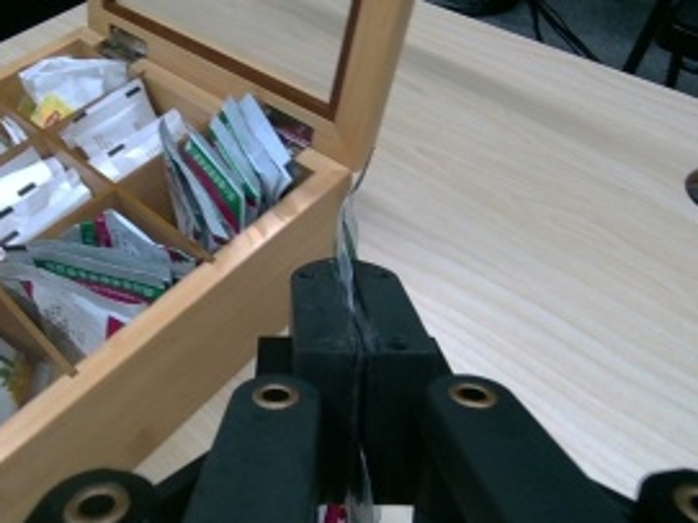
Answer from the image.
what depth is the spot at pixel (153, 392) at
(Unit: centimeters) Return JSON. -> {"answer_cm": 22.8}
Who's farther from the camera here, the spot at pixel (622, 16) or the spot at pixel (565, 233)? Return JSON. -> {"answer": "spot at pixel (622, 16)"}
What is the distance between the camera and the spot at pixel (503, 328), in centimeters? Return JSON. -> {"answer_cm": 30.1}
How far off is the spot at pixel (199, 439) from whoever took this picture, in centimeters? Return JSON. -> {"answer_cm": 25.8}
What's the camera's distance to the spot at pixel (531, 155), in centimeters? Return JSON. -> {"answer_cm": 38.7}
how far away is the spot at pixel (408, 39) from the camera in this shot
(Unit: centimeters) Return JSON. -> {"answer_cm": 47.8}
